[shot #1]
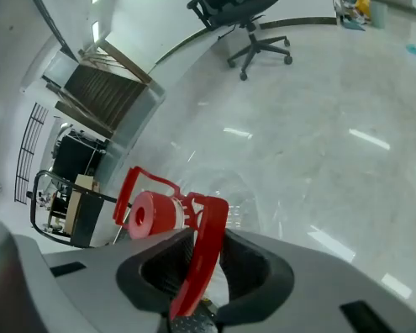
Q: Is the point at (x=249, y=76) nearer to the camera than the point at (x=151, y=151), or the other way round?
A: The point at (x=249, y=76).
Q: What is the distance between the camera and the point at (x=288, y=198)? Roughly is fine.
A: 47 cm.
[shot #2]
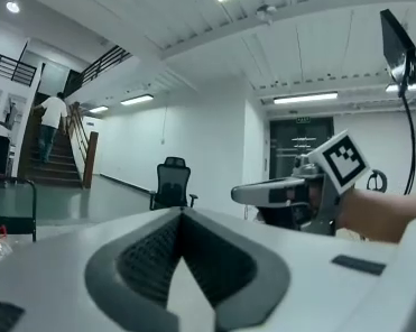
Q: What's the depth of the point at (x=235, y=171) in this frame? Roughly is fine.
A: 301 cm.
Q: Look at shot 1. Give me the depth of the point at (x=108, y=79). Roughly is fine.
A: 252 cm.
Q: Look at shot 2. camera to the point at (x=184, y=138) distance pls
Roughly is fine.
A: 356 cm.
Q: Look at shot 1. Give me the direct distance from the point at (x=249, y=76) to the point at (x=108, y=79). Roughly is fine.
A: 379 cm.
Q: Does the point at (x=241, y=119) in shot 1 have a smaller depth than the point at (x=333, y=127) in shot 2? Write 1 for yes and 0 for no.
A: 1
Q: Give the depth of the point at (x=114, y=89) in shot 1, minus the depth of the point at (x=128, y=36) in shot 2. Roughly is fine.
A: 71 cm.
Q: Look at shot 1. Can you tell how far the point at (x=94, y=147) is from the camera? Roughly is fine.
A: 187 cm.
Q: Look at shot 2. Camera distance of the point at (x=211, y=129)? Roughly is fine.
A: 325 cm.
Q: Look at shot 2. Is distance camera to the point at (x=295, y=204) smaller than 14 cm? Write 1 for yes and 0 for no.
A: 0
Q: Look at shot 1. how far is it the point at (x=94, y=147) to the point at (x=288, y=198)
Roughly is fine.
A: 284 cm.
